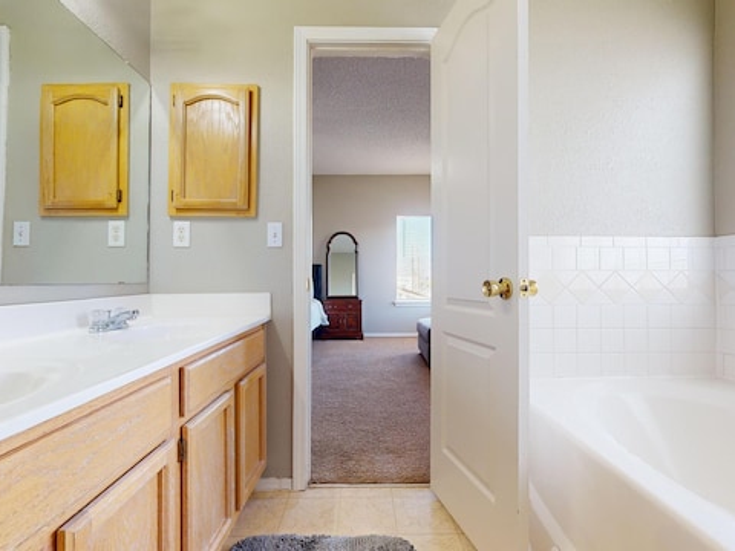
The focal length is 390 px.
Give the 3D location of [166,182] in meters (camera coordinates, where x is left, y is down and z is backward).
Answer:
(0.92, -0.42, -1.76)

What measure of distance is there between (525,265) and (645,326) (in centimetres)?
96

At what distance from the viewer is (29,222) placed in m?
1.23

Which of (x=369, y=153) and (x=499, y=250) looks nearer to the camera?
(x=499, y=250)

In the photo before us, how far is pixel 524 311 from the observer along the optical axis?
1145 mm

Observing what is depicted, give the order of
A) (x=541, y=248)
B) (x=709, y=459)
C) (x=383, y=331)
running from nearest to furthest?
(x=709, y=459) → (x=541, y=248) → (x=383, y=331)

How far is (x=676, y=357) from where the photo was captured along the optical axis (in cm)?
170

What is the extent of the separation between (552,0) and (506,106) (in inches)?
37.2

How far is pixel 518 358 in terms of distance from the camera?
114 cm

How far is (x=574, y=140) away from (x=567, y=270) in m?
0.58

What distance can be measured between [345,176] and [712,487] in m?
5.69

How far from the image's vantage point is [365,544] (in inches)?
54.3

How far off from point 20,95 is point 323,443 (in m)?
1.99

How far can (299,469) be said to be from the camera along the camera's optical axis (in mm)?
1737

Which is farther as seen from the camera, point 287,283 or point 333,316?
point 333,316

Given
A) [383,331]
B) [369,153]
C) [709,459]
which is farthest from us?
[383,331]

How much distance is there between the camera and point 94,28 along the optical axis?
1497 millimetres

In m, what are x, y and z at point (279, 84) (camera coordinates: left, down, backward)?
(0.40, -0.87, -1.77)

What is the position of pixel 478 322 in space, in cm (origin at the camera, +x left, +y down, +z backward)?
(-39, 16, -135)

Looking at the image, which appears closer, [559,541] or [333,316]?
[559,541]

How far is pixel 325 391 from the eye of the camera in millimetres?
3246

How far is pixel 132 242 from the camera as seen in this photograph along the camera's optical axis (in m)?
1.68

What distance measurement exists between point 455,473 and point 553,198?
48.4 inches
